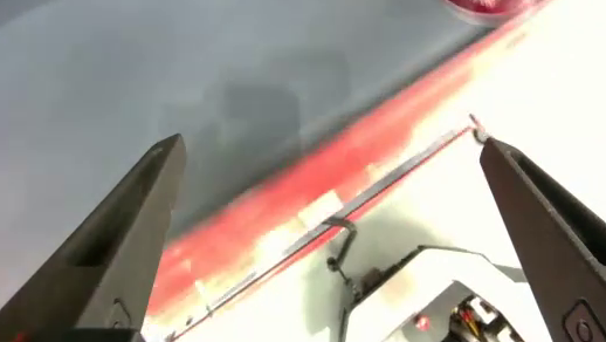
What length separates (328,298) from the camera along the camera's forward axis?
1060 millimetres

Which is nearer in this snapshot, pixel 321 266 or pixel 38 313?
pixel 38 313

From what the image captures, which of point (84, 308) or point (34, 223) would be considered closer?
point (84, 308)

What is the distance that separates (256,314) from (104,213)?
102.2 cm

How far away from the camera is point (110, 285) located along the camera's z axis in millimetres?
76

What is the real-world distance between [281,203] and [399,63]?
0.319 ft

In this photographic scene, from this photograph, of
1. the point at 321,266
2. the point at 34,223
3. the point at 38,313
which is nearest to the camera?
the point at 38,313

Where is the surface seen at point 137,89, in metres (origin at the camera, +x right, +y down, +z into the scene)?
(-0.086, -0.042, 0.199)

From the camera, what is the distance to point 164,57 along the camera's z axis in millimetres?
204

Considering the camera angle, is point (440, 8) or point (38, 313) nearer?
point (38, 313)

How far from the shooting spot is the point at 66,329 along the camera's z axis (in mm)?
64

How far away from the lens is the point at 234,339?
40.21 inches

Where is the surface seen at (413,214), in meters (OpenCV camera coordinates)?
(0.332, 0.132, 1.140)

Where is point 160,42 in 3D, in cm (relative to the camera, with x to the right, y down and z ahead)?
(-7.7, -7.0, 20.7)

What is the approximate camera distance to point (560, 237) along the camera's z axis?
3.52 inches

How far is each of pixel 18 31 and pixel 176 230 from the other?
0.473 ft

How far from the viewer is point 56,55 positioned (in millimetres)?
204

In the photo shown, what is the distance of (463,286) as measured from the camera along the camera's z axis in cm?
85.6

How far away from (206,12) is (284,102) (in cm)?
7.1

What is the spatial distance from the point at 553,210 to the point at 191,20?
19.4cm

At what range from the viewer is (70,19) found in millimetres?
210

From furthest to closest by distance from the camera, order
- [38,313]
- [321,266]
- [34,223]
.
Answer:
[321,266], [34,223], [38,313]

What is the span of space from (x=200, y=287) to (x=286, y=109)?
0.103 m
